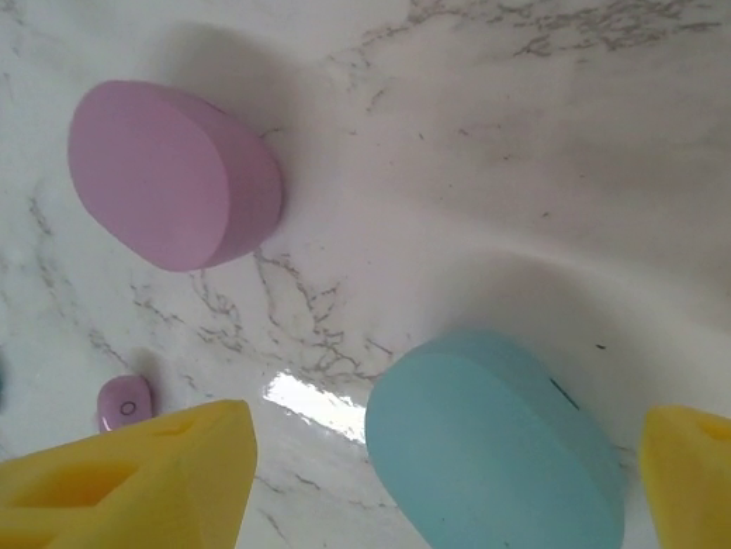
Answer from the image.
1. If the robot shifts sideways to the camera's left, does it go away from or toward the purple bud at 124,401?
toward
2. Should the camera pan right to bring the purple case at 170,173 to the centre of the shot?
no
